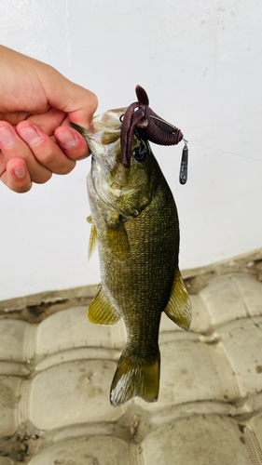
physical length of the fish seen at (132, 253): 0.200 m
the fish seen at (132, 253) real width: 0.059 m
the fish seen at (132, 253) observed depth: 0.322 m
